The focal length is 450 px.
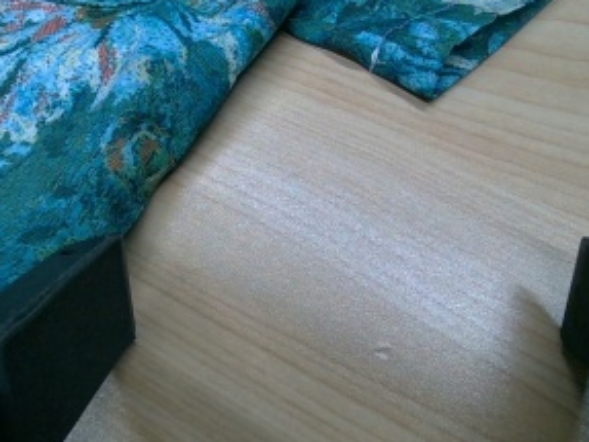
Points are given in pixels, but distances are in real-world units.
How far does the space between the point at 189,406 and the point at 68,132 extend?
2.73 inches

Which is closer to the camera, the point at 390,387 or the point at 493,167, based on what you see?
the point at 390,387

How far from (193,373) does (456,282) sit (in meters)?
0.060

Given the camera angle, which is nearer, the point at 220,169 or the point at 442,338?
the point at 442,338

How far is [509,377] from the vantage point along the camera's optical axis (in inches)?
3.54

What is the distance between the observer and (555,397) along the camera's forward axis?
0.088m

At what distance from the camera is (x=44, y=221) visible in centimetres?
9.2

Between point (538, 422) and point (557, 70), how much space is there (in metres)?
0.098

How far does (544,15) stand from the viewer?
0.139 m

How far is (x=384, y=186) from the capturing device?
111 mm

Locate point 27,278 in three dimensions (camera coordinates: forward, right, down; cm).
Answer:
(6.6, -3.9, 0.8)

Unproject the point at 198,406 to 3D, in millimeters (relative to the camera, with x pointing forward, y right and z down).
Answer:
(89, -19, 37)

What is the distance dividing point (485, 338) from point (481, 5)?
102 mm

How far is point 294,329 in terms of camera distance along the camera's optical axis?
9.6cm

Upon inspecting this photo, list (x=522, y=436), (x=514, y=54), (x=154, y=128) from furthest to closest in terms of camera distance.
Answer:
(x=514, y=54), (x=154, y=128), (x=522, y=436)

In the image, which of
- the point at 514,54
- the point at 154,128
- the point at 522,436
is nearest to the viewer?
the point at 522,436

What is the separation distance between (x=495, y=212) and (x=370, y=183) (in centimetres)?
3.1

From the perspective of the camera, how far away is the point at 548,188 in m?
0.110

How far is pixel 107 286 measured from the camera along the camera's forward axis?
74 millimetres

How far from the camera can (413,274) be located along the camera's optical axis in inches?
3.96

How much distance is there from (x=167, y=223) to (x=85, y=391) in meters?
0.047

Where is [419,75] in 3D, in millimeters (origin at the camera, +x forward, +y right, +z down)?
(121, 34, -40)

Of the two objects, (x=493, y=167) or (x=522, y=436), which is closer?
(x=522, y=436)
